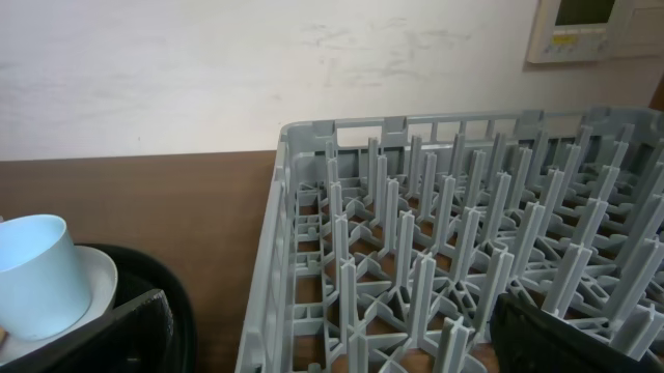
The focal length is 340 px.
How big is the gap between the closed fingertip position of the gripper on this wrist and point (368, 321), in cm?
19.8

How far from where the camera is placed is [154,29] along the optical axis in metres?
0.531

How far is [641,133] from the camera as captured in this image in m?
0.452

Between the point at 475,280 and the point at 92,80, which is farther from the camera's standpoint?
the point at 92,80

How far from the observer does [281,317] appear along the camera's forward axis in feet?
0.744

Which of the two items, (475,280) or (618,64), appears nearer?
(475,280)

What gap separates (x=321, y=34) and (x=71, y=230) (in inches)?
17.84

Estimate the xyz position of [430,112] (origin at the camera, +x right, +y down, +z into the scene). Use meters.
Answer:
(0.181, -0.131, 0.601)

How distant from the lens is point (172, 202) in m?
0.486

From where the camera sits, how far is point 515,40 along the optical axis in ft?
1.780

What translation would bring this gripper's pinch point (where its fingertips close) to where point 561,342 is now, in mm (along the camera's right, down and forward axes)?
(47, -3, -28)

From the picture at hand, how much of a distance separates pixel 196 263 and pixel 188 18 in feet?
1.272

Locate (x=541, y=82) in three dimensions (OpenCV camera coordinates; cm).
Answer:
(36.6, -17.8, 57.6)

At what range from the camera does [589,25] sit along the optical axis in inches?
20.86

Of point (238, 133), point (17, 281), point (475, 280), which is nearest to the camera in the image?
point (17, 281)

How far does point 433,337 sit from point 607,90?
595 millimetres

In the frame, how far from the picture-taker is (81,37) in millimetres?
538

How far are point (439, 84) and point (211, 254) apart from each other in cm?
45.3

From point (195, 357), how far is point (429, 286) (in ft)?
0.602

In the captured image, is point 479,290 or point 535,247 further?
point 535,247

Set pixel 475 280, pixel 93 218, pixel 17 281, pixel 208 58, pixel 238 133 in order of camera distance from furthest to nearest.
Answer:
pixel 238 133
pixel 208 58
pixel 93 218
pixel 475 280
pixel 17 281

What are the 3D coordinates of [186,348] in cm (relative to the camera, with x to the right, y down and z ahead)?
(-11.1, 12.7, 25.9)

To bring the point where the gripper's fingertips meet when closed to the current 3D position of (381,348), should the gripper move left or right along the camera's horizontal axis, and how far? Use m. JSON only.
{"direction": "right", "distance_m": 0.040}

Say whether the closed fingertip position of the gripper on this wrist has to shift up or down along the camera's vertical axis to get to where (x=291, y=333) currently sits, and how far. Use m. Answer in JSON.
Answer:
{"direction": "down", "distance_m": 0.081}

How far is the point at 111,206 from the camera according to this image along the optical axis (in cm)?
48.4

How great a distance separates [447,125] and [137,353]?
54.2 cm

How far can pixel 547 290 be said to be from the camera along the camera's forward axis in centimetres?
29.3
